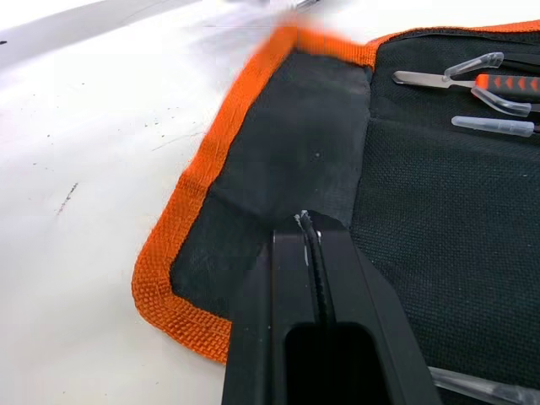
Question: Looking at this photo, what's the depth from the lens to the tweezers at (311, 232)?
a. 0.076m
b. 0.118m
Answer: a. 0.076m

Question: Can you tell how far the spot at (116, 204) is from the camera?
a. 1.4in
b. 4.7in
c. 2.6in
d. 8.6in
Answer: b. 4.7in

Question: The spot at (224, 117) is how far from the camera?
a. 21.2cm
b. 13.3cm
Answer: b. 13.3cm

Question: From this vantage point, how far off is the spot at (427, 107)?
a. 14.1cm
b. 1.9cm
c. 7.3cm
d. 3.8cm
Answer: a. 14.1cm

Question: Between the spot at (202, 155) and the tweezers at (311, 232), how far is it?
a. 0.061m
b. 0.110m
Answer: a. 0.061m

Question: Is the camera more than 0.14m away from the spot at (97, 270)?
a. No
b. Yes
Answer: a. No

